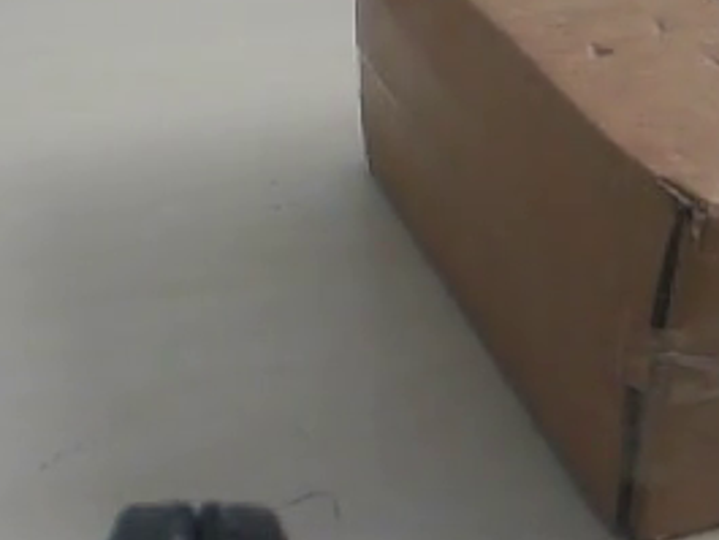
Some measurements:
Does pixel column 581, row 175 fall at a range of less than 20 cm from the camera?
nope
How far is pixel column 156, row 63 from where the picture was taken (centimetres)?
Close to 55.8 cm.
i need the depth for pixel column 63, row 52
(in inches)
Roughly 22.3 in.
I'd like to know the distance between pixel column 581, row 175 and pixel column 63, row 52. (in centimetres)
About 31.7 cm, straight-line.
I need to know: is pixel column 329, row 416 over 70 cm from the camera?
nope
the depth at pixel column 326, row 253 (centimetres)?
44.5 cm, roughly.
